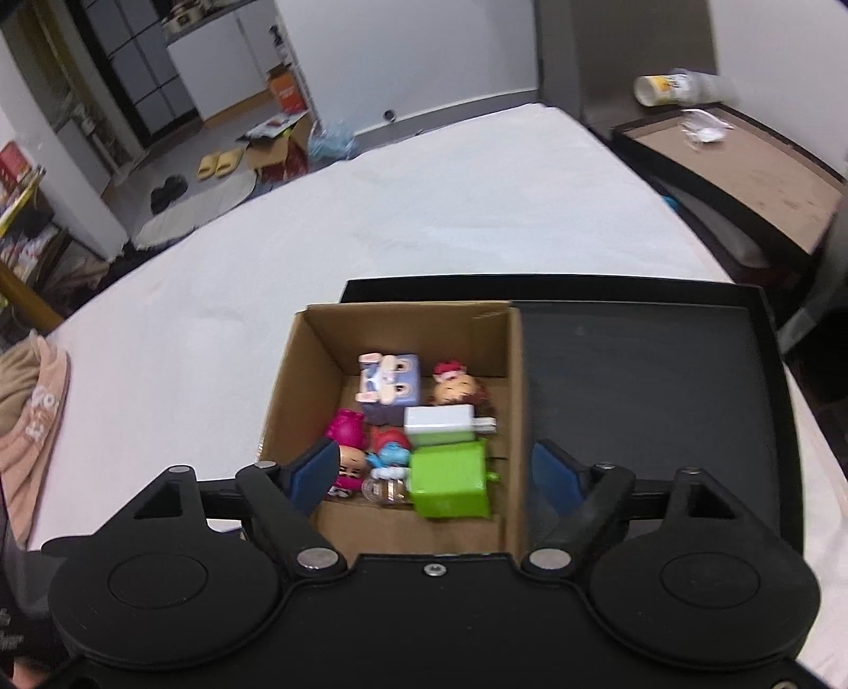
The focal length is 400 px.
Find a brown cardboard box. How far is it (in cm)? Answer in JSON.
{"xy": [297, 382], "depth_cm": 26.2}
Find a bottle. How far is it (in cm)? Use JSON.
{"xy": [684, 88], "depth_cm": 50.9}
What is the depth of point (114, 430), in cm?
38.8
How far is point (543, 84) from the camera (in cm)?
134.6
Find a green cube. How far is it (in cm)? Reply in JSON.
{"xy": [449, 480], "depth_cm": 24.2}
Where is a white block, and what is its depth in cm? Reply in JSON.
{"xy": [440, 419], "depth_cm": 26.8}
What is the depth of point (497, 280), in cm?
34.7
